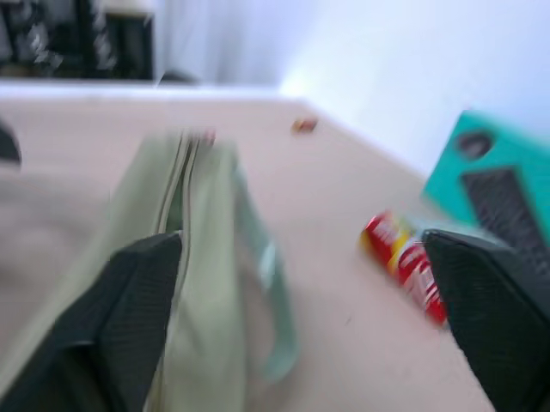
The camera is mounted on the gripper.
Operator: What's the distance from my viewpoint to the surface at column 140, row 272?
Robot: 2.8 inches
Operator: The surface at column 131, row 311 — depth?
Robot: 2.6 inches
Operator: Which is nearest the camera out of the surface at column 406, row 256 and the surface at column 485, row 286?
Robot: the surface at column 485, row 286
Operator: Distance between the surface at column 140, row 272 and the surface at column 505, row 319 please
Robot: 2.9 inches
